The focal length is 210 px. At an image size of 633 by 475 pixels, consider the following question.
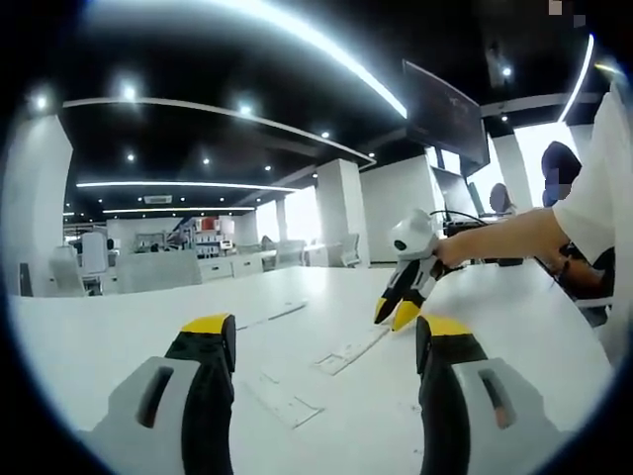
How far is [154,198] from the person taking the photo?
4.407 metres

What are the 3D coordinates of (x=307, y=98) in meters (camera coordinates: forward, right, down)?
(2.600, -0.230, -1.919)

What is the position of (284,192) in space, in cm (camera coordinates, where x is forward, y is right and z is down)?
(590.3, -111.3, -110.2)

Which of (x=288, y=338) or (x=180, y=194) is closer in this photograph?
(x=288, y=338)

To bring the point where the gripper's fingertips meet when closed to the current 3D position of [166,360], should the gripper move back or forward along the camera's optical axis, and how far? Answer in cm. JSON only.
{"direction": "back", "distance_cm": 6.8}

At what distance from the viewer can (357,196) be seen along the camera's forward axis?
16.143ft

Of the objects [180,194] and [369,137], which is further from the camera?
[180,194]

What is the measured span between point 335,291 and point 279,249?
2.446 metres

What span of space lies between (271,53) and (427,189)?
4180 millimetres

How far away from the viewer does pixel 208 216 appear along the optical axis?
5321 millimetres

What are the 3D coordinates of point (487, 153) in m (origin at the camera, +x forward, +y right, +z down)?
(1.025, 1.120, -0.523)

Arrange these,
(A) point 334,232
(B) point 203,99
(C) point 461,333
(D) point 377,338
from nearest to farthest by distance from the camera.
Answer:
(C) point 461,333, (D) point 377,338, (B) point 203,99, (A) point 334,232

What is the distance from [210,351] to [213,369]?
1.1 centimetres

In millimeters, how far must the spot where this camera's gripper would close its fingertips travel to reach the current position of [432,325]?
69

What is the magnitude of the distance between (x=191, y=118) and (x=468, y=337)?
11.655 feet

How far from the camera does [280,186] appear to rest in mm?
5680

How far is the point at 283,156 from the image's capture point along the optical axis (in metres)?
4.324

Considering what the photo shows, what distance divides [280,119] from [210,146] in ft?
4.783

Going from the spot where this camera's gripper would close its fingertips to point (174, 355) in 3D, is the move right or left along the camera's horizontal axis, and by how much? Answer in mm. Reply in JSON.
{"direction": "left", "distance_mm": 62}

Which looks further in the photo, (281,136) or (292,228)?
(292,228)

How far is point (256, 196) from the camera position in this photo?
227.24 inches

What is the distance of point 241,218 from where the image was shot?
18.257 ft

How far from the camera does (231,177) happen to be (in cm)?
475.2

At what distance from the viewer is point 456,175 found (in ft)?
2.983

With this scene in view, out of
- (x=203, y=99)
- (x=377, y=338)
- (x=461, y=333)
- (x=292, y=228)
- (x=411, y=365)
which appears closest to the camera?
(x=461, y=333)

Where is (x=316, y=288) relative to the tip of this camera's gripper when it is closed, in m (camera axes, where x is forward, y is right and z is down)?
(0.534, -0.017, 0.136)

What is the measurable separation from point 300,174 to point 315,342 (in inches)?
215.24
